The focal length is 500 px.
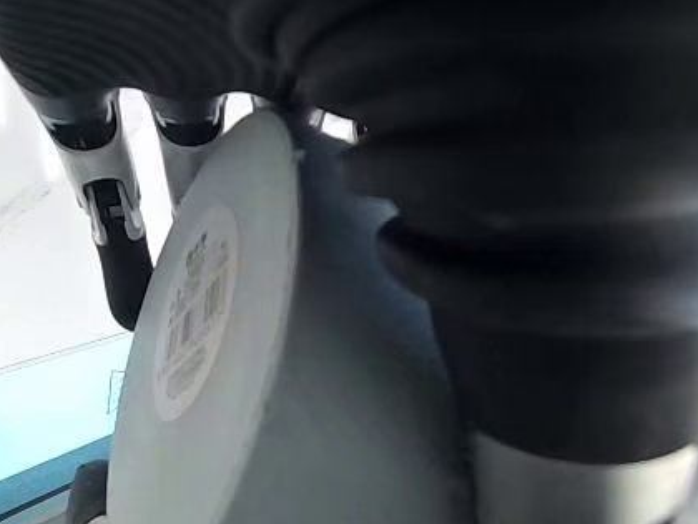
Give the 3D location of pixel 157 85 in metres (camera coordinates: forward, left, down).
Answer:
(0.089, 0.035, -0.032)

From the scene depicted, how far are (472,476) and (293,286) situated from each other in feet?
0.13

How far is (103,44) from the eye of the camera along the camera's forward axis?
0.258 feet

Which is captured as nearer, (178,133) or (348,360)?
(348,360)

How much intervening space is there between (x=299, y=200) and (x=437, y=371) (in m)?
0.03

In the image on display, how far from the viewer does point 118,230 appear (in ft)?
0.47

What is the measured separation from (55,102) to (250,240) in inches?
2.23

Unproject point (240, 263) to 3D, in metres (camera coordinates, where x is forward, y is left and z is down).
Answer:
(0.084, 0.018, 0.000)

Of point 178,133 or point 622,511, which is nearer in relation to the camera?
point 622,511

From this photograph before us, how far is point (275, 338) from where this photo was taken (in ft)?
0.23

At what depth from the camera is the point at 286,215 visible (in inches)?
2.97

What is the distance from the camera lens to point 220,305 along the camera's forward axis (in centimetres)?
8.7

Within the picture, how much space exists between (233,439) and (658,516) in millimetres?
57

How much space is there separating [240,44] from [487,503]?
75 millimetres

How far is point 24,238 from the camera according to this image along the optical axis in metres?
0.65

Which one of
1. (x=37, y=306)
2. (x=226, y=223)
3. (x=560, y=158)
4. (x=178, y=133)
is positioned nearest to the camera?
(x=560, y=158)

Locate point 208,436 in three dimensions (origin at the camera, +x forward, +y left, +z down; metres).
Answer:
(0.078, 0.022, 0.028)

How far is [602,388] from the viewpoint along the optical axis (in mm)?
60

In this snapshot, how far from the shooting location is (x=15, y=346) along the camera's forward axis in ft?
2.17

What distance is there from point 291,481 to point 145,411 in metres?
0.05

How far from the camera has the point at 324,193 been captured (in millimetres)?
77

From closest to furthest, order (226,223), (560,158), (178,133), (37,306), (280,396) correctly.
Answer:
(560,158) → (280,396) → (226,223) → (178,133) → (37,306)

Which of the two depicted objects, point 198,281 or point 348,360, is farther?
point 198,281
